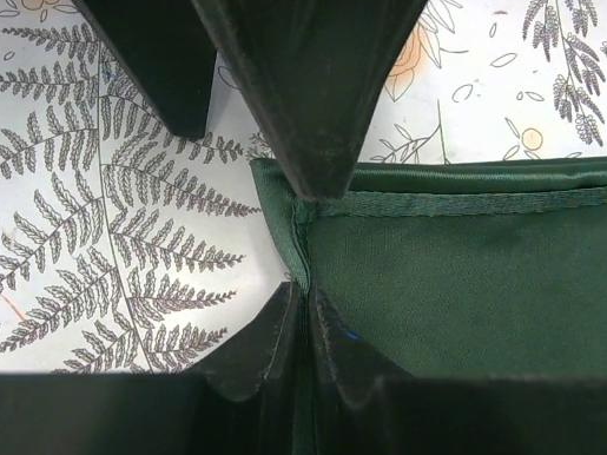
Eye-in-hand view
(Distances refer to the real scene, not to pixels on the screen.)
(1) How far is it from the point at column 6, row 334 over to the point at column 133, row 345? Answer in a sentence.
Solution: Measured in 3D, the distance from the point at column 6, row 334 to the point at column 133, row 345 is 4.0 cm.
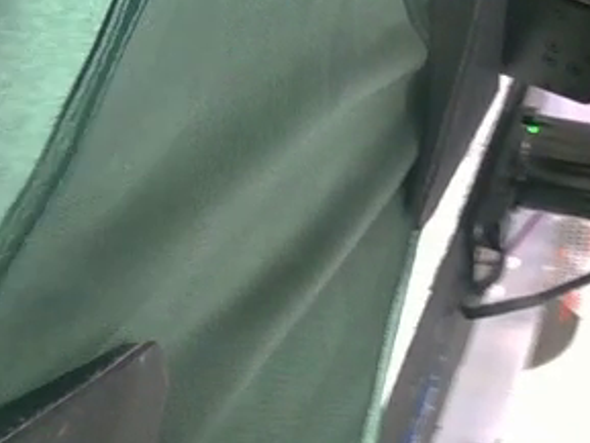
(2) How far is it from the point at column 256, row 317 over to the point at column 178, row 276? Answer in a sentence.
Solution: Measured in 3D, the distance from the point at column 256, row 317 to the point at column 178, row 276 is 4.0 cm.
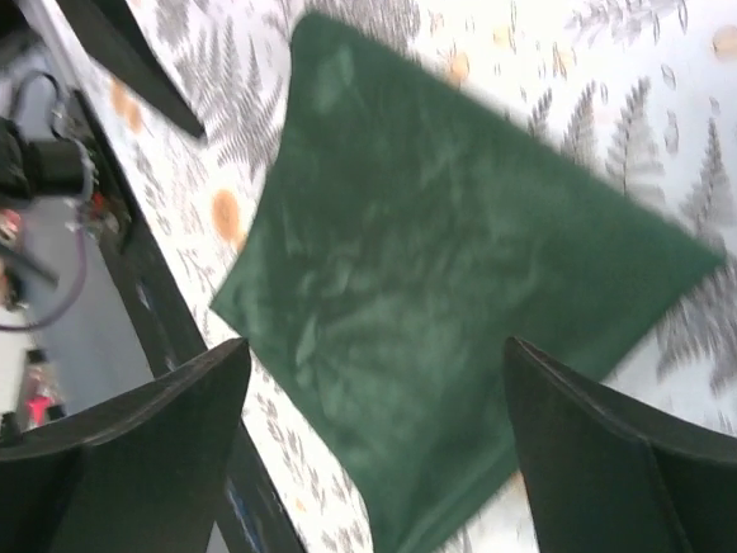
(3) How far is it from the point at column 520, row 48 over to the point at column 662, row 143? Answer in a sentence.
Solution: Measured in 3D, the distance from the point at column 520, row 48 to the point at column 662, row 143 is 7.3 cm.
